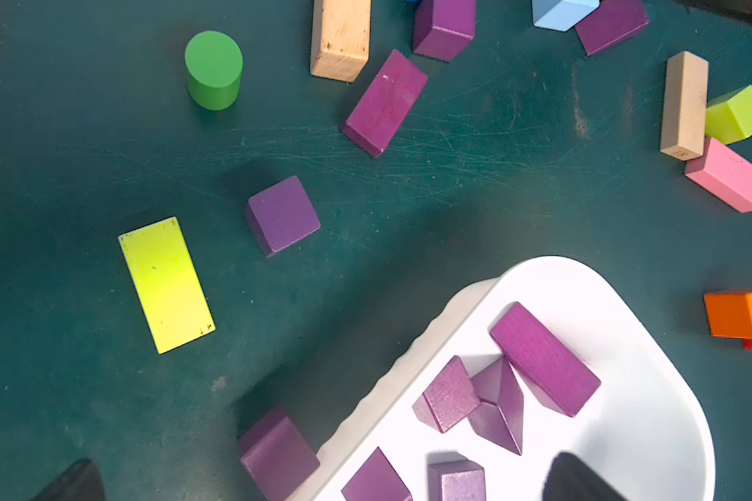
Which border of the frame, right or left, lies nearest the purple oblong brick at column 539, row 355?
right
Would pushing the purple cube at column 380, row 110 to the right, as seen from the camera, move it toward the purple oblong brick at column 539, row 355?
yes
